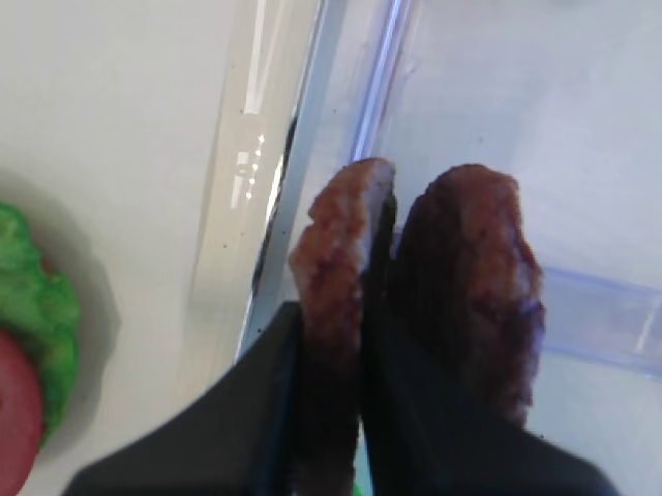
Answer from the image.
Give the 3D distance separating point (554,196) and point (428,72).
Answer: 6.6 centimeters.
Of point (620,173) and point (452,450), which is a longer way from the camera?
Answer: Point (620,173).
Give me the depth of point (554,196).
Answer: 18.9 centimeters.
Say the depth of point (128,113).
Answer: 17.2 centimeters.
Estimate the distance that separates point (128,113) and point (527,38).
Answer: 13.9 centimeters.
